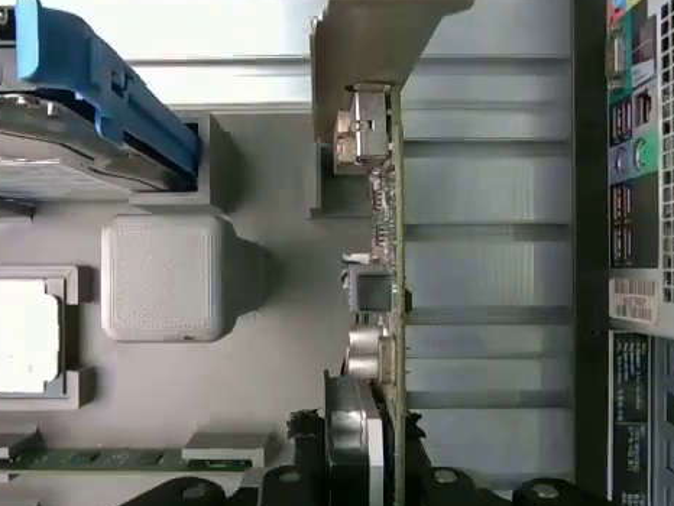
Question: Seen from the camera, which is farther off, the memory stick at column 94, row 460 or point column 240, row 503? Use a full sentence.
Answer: Of the memory stick at column 94, row 460 and point column 240, row 503, the one with the larger depth is the memory stick at column 94, row 460.

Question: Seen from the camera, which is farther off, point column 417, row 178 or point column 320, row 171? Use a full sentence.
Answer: Of point column 417, row 178 and point column 320, row 171, the one with the larger depth is point column 417, row 178.

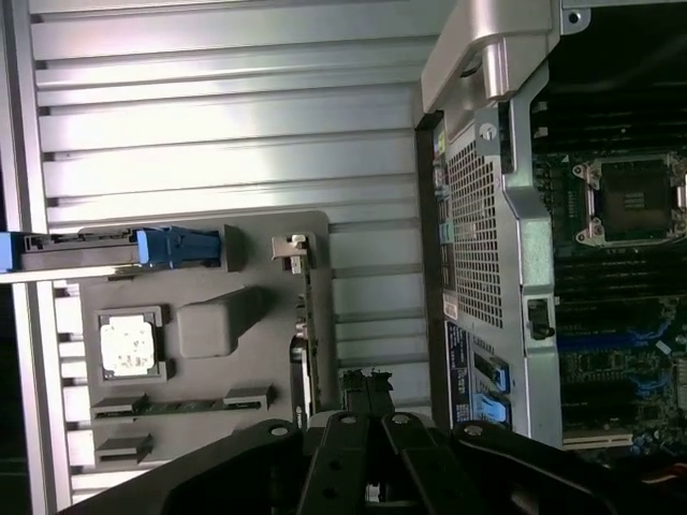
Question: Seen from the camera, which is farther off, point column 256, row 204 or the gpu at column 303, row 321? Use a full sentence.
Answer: Of point column 256, row 204 and the gpu at column 303, row 321, the one with the larger depth is point column 256, row 204.

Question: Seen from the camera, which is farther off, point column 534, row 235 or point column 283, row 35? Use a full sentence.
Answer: Of point column 534, row 235 and point column 283, row 35, the one with the larger depth is point column 283, row 35.

